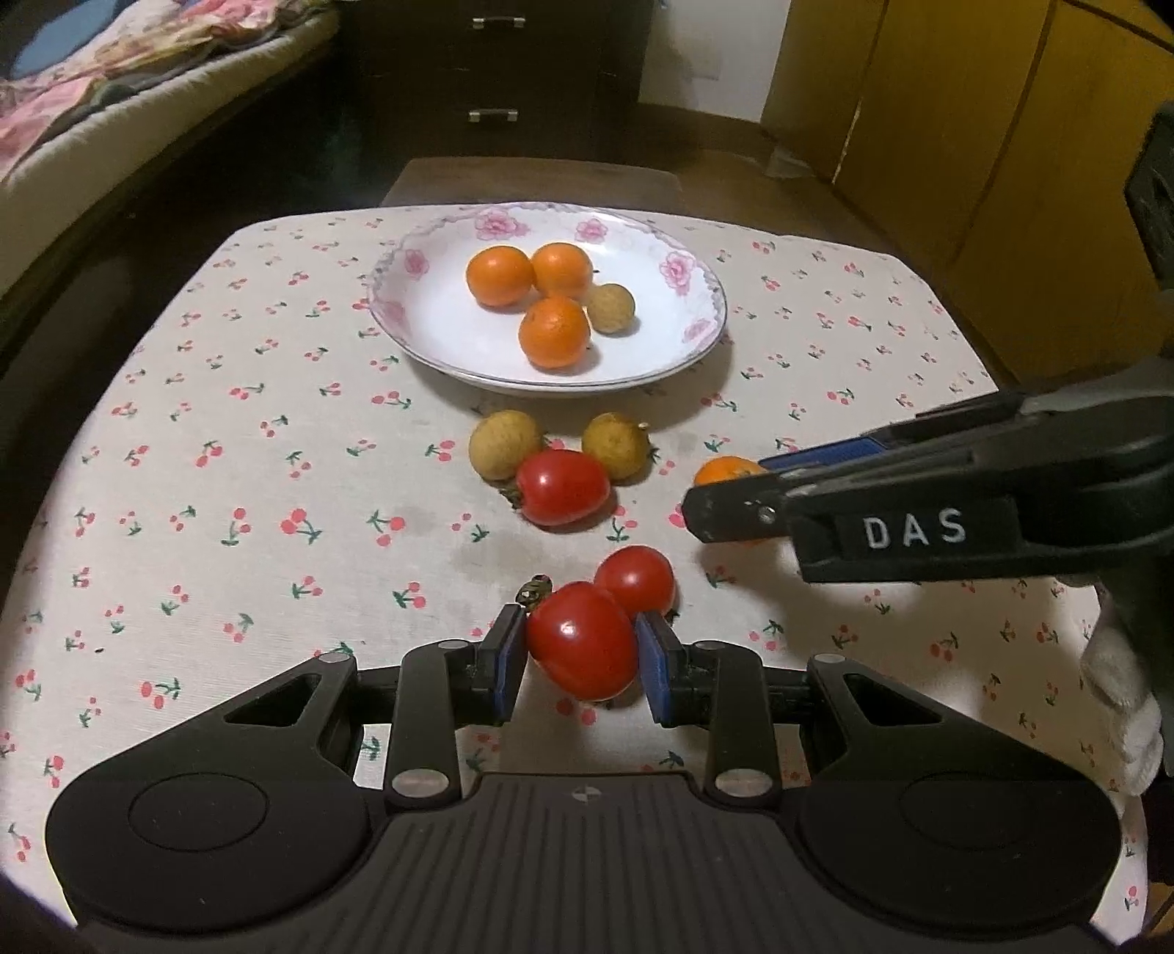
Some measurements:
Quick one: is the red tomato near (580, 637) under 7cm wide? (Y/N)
Y
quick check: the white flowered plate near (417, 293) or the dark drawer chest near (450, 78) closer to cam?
the white flowered plate
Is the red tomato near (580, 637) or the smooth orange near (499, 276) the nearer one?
the red tomato
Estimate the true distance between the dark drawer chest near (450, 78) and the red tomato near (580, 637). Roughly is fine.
106cm
